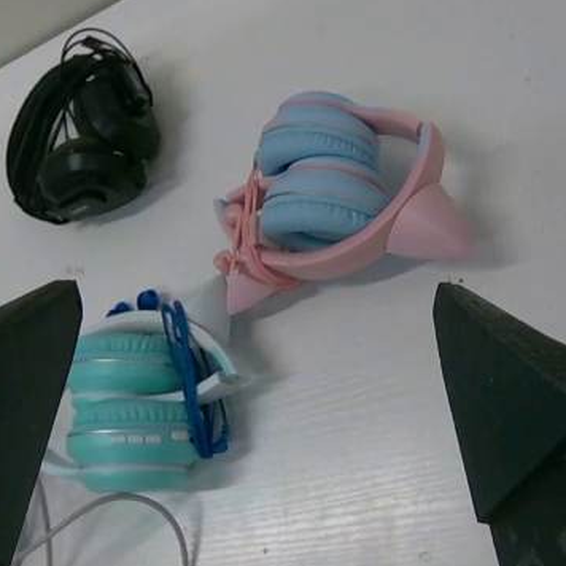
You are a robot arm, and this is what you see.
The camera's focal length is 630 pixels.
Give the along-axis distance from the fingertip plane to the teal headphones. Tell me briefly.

Looks like 99mm.

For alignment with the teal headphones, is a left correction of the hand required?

yes

